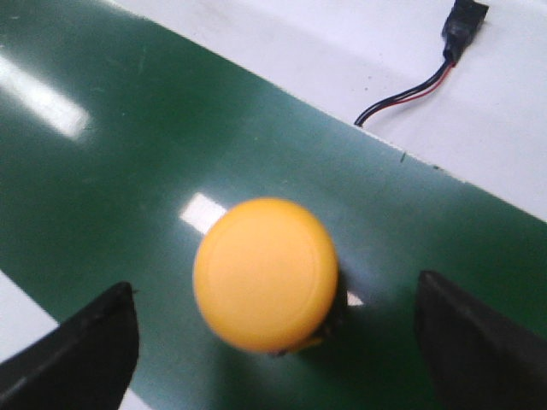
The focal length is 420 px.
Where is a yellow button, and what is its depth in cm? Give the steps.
Location: (267, 266)
Opposite edges: (265, 198), (265, 352)
Apparent span = 352 − 198 = 154 px
True span ≈ 4.2 cm
Distance = focal length × true span ÷ apparent span = 420 × 4.2 ÷ 154 = 11.5 cm
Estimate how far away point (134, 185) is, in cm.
20.4
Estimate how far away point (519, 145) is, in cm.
24.5
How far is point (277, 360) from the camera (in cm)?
17.0
